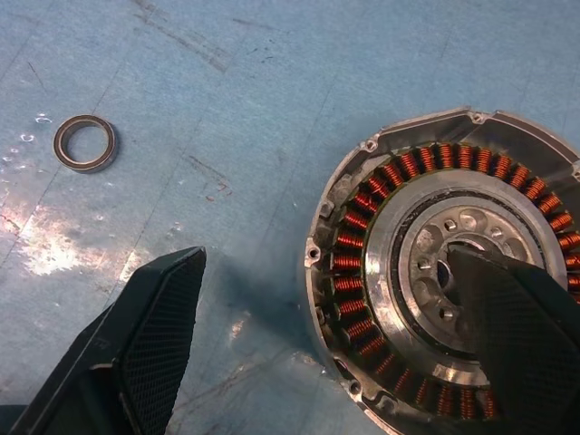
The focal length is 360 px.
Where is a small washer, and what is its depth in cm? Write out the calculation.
Location: (73, 124)
Edge pixels: (53, 144), (115, 144)
Size in the image = 115 − 53 = 62 px
Physical size ≈ 2.1 cm
Depth = focal length × physical size / size in the image = 360 × 2.1 / 62 = 12.2 cm
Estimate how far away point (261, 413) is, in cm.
11.8
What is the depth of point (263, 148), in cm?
13.6
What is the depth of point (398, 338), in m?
0.100
